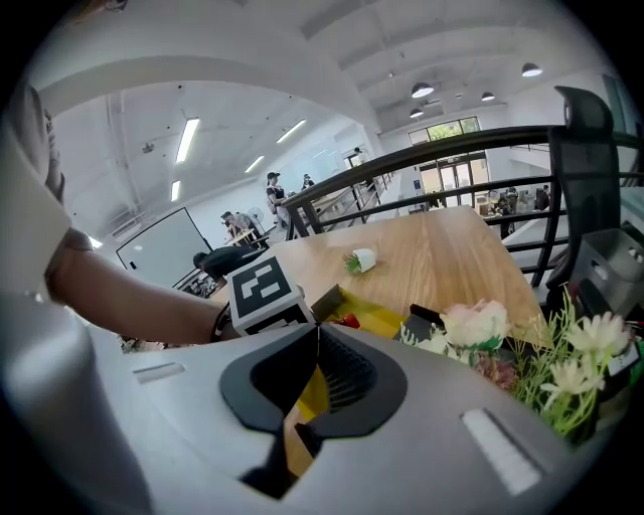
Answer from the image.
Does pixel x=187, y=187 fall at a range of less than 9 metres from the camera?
Yes.

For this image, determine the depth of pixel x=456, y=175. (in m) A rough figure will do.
4.6 metres.

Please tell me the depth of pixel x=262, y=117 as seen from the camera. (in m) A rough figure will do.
3.2 metres.

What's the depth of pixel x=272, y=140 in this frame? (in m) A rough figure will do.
4.3 metres.

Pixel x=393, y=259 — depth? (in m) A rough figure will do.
0.4 metres.

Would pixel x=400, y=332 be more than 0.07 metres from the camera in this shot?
Yes.

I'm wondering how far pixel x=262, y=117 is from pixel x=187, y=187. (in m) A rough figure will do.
3.4 metres.

